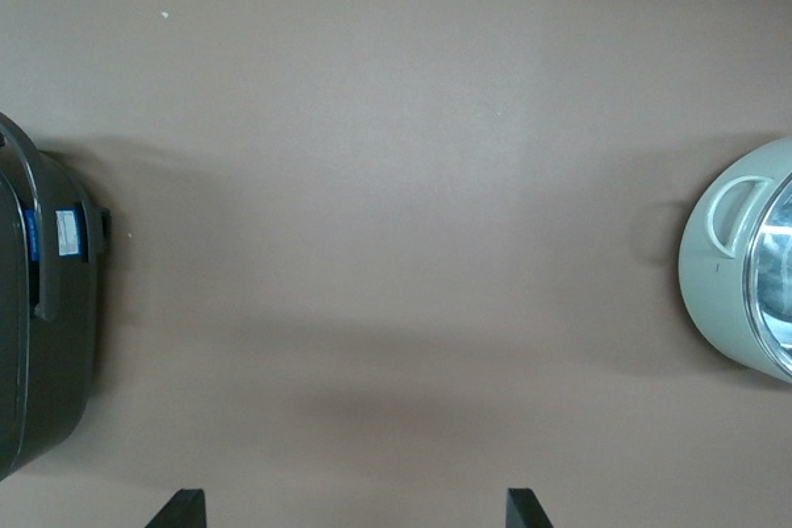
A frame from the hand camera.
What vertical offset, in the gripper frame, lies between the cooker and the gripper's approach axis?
Up 1.7cm.

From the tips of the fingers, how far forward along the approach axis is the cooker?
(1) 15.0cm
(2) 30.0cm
(2) 30.0cm

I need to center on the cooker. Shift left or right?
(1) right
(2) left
(2) left

